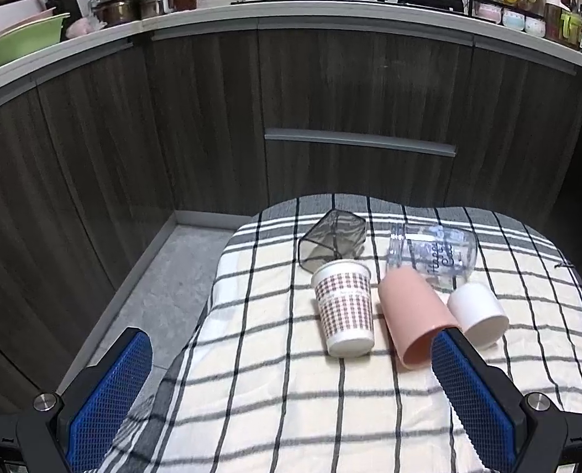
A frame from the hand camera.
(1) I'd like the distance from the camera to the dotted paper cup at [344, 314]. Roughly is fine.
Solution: 14 inches
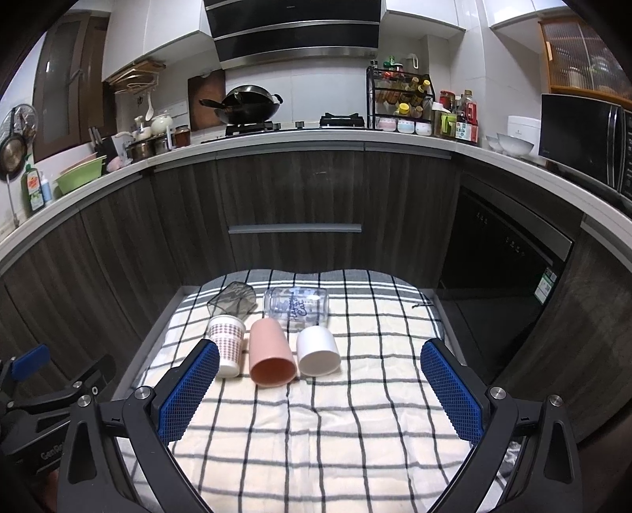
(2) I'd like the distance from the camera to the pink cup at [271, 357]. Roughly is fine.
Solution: 13 inches
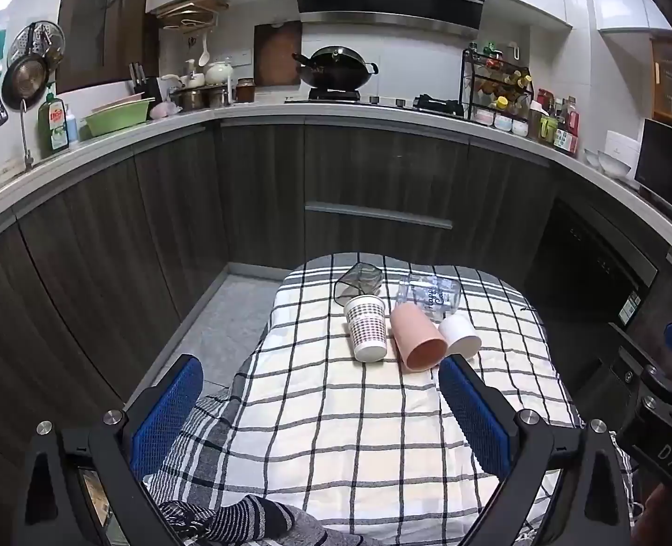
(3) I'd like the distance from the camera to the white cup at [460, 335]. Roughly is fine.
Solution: 17 inches
